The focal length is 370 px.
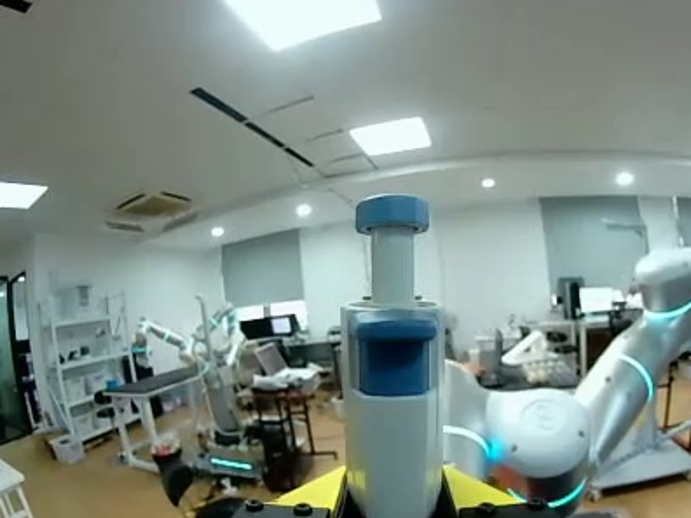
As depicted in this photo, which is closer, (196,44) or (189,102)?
(196,44)

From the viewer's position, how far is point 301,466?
99.17 inches

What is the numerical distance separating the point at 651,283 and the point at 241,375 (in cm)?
319.4

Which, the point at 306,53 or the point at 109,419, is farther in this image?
the point at 109,419

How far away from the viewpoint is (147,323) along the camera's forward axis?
2447 millimetres

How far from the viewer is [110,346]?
4086 mm

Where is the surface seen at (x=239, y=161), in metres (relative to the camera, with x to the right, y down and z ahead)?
(-0.967, -0.916, 3.232)

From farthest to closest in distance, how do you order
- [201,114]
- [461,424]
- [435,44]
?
[201,114] → [435,44] → [461,424]

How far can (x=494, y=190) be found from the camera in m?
4.548

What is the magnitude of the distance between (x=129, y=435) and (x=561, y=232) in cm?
632.2

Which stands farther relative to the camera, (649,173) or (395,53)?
(649,173)

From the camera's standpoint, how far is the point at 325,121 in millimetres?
2731

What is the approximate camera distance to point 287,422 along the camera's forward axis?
112.25 inches

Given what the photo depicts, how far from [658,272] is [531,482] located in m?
0.407

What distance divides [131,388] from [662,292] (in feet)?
11.541

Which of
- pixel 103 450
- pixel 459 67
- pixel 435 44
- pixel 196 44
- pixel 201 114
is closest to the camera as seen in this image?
pixel 196 44

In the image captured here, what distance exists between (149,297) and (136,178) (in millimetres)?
2469

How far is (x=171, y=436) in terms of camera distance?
2544 mm

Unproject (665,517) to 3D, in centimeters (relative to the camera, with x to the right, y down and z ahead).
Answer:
(162.2, 123.1, 98.8)

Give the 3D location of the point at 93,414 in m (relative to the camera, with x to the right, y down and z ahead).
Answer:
(-3.051, 1.602, 3.350)

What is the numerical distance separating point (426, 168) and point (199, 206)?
104.26 inches

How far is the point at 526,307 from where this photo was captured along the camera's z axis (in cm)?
480.9

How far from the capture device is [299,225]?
5885 millimetres
